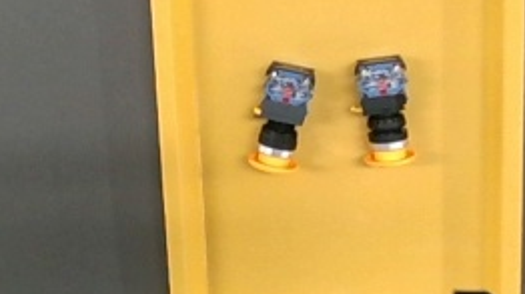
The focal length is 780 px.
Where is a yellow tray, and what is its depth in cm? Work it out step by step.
Pixel: (323, 265)
Opposite edges: (161, 149), (521, 149)
Span in the image = 521 - 161 = 360 px
Actual span ~ 26.5 cm
Distance from the camera = focal length * actual span / span in the image = 780 * 26.5 / 360 = 57.4 cm
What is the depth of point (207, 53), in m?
0.592
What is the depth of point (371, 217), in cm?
60.3
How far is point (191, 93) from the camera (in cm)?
59.2
